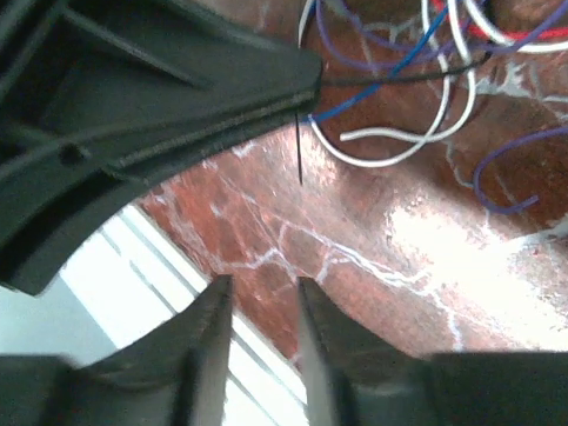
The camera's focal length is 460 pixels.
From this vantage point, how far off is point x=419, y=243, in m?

Roughly 0.198 metres.

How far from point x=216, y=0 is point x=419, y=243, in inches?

I'd say 6.1 inches.

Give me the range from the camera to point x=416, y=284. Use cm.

About 20.2 centimetres from the camera.

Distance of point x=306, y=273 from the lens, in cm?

The camera is 23.9 centimetres from point x=306, y=273.

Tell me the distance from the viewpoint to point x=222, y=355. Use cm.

Maybe 11.5 centimetres.

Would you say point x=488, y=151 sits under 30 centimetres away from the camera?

yes

